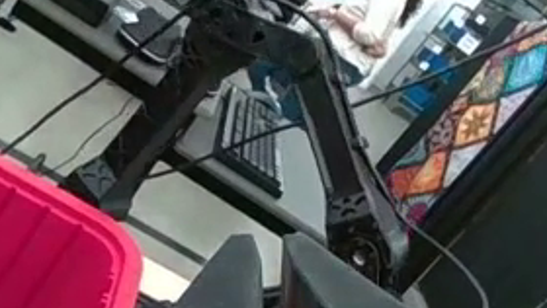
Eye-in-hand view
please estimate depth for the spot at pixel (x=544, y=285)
3.24 m.
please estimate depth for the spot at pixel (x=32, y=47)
3.40 m.
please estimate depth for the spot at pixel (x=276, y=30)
0.58 m.
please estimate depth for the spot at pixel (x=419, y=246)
0.73 m.
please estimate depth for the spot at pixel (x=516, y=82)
3.87 m.
